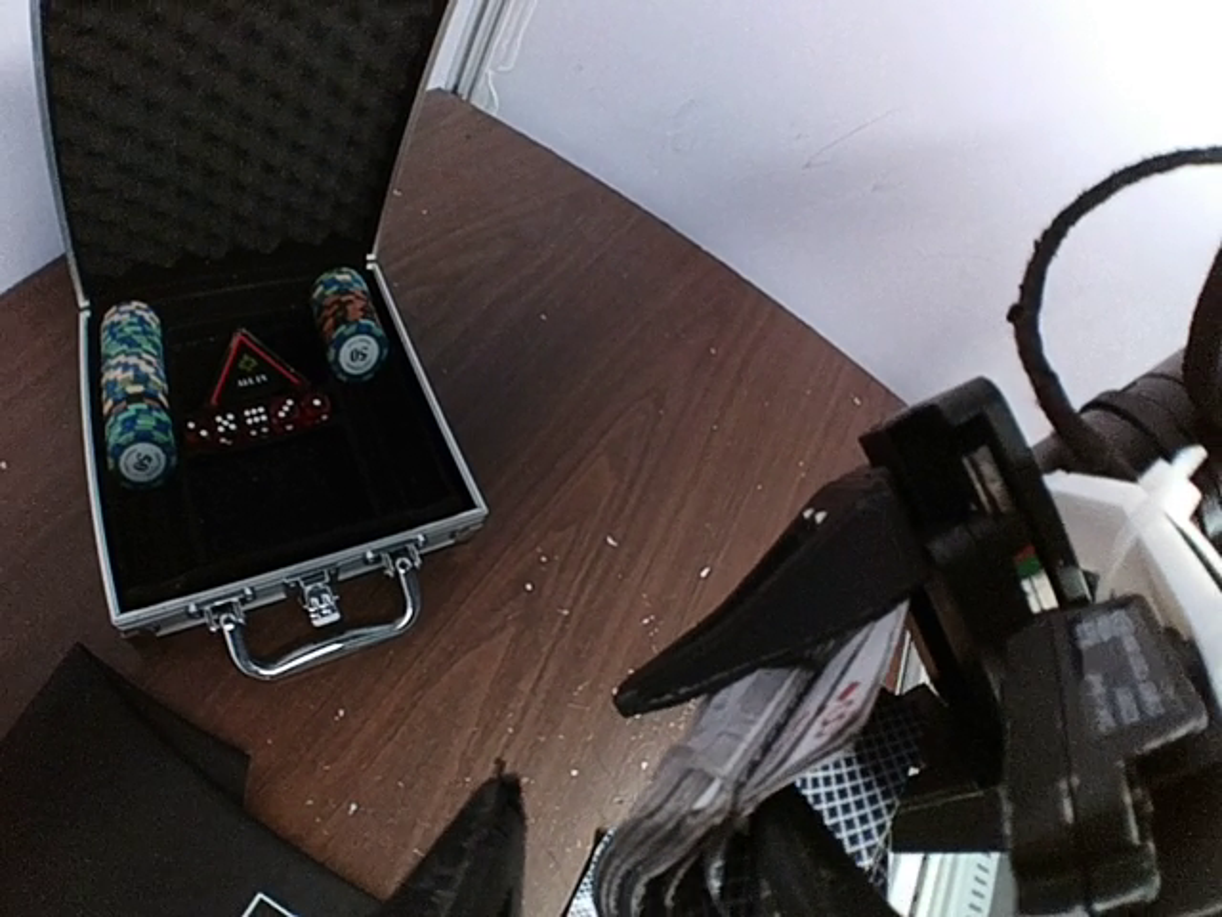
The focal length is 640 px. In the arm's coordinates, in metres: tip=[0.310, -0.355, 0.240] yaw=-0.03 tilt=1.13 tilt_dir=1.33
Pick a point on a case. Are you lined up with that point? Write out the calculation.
Case: pixel (226, 132)
Where the gripper would land if it went straight down: (634, 805)
Gap right in the picture ≈ -0.203 m
Gap up in the picture ≈ 0.289 m
Picture right, in the arm's axes = (cos(yaw), sin(yaw)) = (cos(-0.03), sin(-0.03)) = (1.000, -0.030)
Picture up, in the arm's axes = (-sin(yaw), cos(yaw)) = (0.030, 1.000)
Move = gap right · picture right + gap up · picture up = -0.203 · (1.000, -0.030) + 0.289 · (0.030, 1.000) = (-0.194, 0.295) m
New position = tip + move = (0.310, -0.355) + (-0.194, 0.295) = (0.116, -0.060) m
Length of the move = √((-0.194)² + 0.295²) = 0.353 m
Lined up (within 0.02 m)? 0.353 ≥ 0.02, so no
